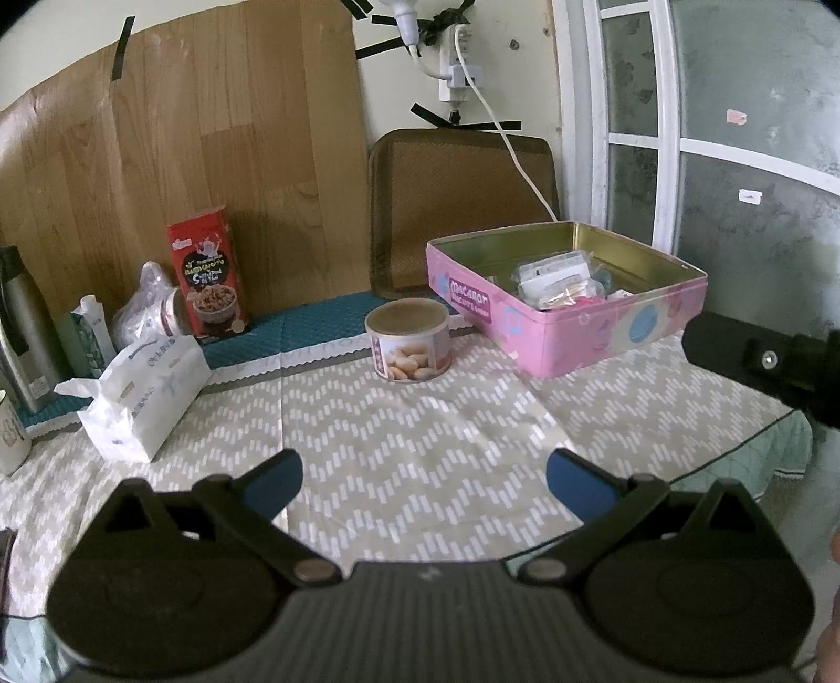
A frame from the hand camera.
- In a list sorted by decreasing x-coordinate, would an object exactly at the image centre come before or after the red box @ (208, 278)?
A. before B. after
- A.
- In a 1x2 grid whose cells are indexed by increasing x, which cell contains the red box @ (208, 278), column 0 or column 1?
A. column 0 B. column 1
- A.
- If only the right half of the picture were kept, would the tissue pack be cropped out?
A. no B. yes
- B.
